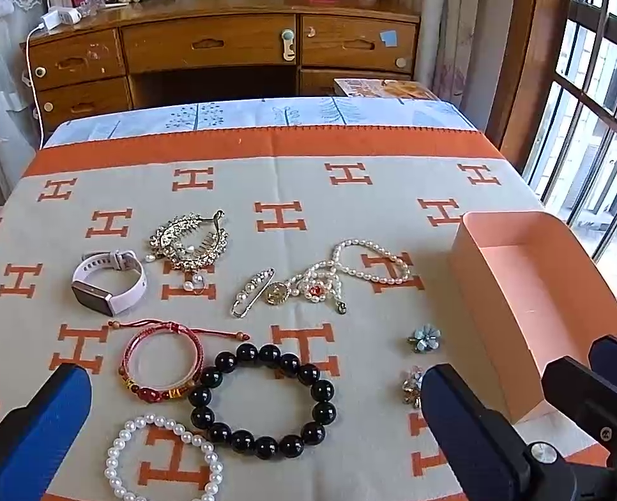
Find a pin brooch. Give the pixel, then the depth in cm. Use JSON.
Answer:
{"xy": [251, 290], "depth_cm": 31.4}

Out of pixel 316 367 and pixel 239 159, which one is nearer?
pixel 316 367

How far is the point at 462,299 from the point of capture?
1.050 feet

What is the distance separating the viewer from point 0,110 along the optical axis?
2.964 ft

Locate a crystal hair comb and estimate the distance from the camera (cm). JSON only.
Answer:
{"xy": [189, 239], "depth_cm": 35.3}

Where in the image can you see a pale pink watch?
(110, 280)

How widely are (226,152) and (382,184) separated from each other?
0.626 ft

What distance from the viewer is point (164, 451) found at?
0.215 m

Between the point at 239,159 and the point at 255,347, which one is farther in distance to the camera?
the point at 239,159

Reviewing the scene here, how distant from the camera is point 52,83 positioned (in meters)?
0.935

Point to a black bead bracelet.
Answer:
[264, 401]

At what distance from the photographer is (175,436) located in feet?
0.735

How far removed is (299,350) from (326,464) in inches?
3.40

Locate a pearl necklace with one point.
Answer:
(346, 266)

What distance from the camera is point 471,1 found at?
84.5 cm

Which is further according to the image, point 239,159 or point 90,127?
point 90,127

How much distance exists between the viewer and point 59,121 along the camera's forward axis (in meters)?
1.027

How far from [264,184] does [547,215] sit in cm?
30.1

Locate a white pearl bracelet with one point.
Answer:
[163,465]

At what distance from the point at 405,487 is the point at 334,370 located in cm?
9.8

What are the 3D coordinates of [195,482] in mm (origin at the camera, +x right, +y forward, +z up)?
(-64, 203, -142)

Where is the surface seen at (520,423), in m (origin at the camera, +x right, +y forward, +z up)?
(0.159, 0.238, -0.123)

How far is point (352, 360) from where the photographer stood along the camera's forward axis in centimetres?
27.4
